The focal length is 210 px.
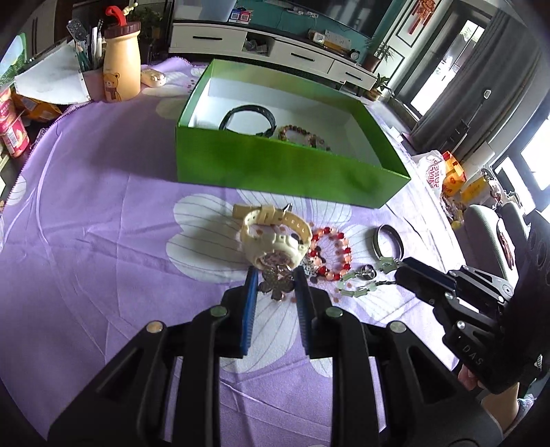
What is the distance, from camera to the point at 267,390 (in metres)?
0.132

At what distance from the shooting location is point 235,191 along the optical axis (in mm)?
225

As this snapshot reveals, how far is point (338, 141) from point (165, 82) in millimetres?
349

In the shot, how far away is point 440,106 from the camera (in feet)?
4.801

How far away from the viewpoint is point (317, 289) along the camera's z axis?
9.7 centimetres

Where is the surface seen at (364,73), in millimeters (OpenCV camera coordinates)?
(921, -1496, 1662)

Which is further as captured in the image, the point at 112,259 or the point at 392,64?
the point at 392,64

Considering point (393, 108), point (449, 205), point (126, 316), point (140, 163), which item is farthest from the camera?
point (393, 108)

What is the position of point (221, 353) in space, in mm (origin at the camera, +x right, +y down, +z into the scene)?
(-20, 52, 67)

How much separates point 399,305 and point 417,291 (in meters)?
0.113

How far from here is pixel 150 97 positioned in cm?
27.0

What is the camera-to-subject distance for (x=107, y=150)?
0.634ft

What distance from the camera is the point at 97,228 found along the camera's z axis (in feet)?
0.491

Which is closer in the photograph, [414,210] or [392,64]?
[414,210]

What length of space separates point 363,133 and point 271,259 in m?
0.288

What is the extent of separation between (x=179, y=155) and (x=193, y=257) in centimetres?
9.4

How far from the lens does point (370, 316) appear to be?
0.197 m
